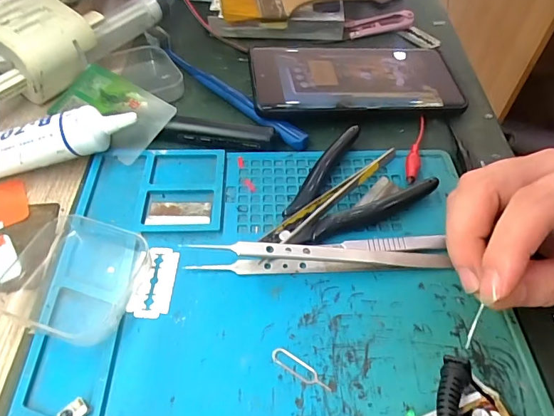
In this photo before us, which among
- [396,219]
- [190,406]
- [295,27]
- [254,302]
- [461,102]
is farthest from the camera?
[295,27]

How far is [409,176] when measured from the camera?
26.9 centimetres

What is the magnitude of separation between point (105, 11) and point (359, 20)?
0.270 meters

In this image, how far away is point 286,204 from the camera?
266 millimetres

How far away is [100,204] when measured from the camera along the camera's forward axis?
26.3 cm

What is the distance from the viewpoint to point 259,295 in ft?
0.739

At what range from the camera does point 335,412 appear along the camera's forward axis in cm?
18.9

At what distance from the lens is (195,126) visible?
0.295 meters

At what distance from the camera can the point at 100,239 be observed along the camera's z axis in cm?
23.9

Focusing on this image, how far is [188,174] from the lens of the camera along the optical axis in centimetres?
27.9

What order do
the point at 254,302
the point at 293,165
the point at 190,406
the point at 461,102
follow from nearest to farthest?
the point at 190,406 < the point at 254,302 < the point at 293,165 < the point at 461,102

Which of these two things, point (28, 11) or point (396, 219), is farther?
point (28, 11)

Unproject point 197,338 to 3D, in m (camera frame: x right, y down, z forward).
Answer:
(-0.040, 0.066, 0.210)

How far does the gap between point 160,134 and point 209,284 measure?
0.403ft

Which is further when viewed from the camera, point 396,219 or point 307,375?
point 396,219

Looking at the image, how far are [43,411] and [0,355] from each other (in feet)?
0.142

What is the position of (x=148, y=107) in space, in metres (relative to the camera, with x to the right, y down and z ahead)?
(-0.092, -0.072, 0.299)

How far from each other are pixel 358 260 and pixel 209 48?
0.831 feet

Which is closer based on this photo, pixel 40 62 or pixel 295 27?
pixel 40 62

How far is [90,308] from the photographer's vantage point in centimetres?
21.5

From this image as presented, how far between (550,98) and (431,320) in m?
1.161

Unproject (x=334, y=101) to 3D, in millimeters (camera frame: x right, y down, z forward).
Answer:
(42, -78, 306)

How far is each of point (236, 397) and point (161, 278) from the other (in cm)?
7.7
